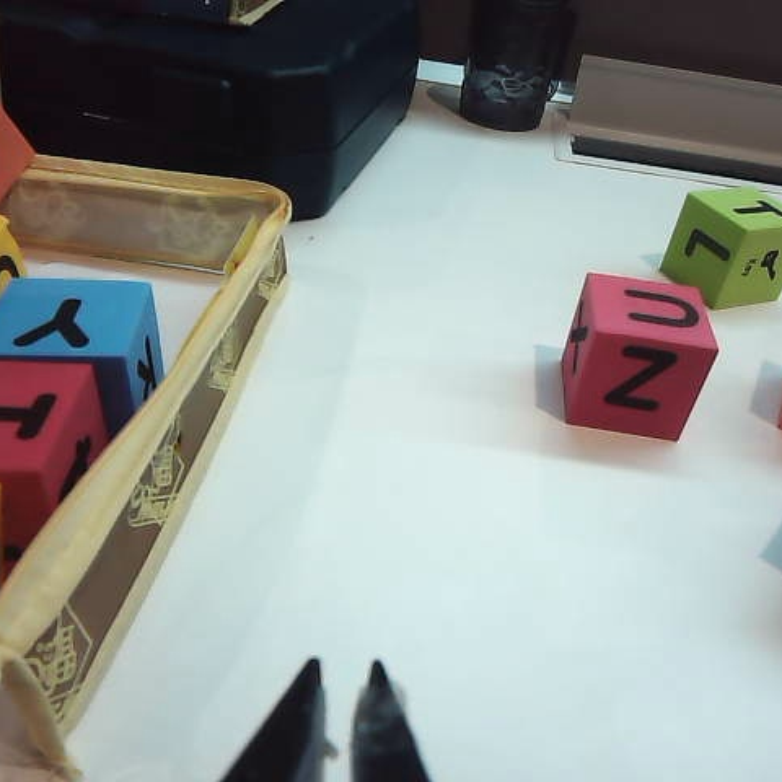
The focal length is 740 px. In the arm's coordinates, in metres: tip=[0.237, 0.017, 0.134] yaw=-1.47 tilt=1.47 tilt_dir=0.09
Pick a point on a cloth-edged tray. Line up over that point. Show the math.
Cloth-edged tray: pixel (140, 474)
Spot straight below the gripper: below the image
Offset right in the image ~ -0.066 m
Offset up in the image ~ 0.104 m
Image right, in the arm's axes = (cos(yaw), sin(yaw)) = (cos(-1.47), sin(-1.47)) = (0.101, -0.995)
Image up, in the arm's axes = (-sin(yaw), cos(yaw)) = (0.995, 0.101)
Move = offset right * image right + offset up * image up = -0.066 * (0.101, -0.995) + 0.104 * (0.995, 0.101) = (0.097, 0.076) m
New position = tip + move = (0.237, 0.017) + (0.097, 0.076) = (0.334, 0.093) m
Length of the move = sqrt(0.097**2 + 0.076**2) = 0.123 m
Lined up before the move (within 0.02 m)? 0.123 >= 0.02, so no
